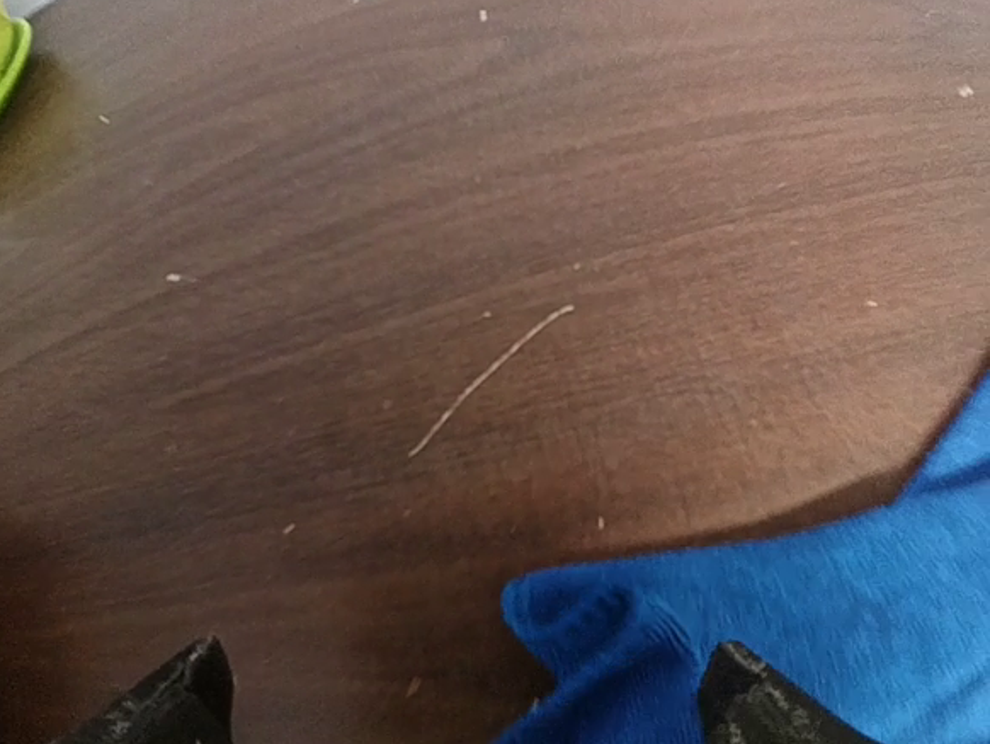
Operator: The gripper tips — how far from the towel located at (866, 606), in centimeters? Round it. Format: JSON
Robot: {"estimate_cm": 9}
